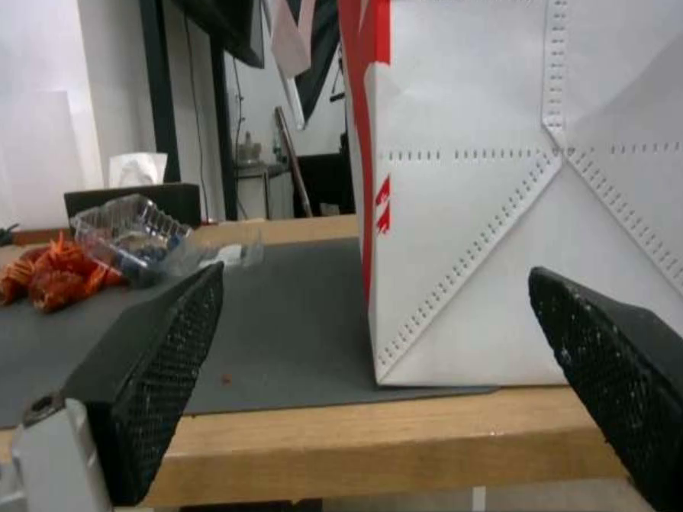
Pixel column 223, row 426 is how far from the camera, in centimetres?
~20.3 centimetres
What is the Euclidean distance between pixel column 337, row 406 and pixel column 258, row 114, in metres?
~2.466 metres
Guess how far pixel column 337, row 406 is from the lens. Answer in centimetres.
~21.3 centimetres
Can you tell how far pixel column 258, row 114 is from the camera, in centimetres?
~248.6 centimetres
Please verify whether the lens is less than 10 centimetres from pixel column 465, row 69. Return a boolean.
false
